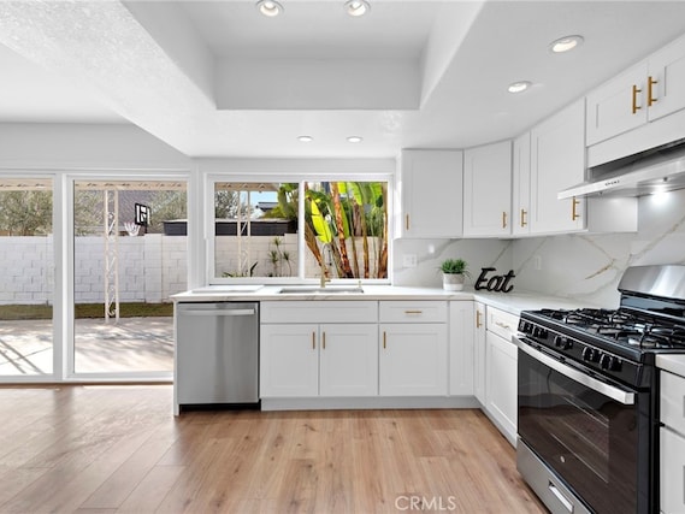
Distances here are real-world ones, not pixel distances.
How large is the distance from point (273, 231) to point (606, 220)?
2.72 meters

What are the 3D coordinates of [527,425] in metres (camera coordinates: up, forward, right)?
(-0.86, 2.03, 0.94)

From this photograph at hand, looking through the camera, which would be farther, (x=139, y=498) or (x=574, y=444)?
(x=139, y=498)

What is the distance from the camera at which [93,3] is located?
1.38 meters

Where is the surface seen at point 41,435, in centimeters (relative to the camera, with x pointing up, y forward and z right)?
(-118, 265, -199)

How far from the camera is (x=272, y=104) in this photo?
2400 mm

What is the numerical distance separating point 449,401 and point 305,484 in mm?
1433

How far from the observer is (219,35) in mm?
2144

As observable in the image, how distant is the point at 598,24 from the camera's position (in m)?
1.47

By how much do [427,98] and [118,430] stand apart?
2.91m

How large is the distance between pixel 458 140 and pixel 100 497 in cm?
312

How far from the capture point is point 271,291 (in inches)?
129

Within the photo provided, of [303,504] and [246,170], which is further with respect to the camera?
[246,170]

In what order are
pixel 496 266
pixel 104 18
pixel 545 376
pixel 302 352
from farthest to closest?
pixel 496 266, pixel 302 352, pixel 545 376, pixel 104 18

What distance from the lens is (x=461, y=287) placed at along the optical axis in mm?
3283

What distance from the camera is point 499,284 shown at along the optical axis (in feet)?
11.1

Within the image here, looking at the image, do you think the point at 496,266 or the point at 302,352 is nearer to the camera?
the point at 302,352

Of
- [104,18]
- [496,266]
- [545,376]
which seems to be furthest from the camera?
[496,266]

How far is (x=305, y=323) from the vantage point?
3.03m

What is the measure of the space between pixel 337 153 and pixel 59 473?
9.47 feet

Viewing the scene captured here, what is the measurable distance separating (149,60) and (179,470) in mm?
2118

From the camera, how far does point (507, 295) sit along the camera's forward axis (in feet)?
9.93

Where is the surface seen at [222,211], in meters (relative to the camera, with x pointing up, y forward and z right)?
(0.44, 3.84, -1.16)
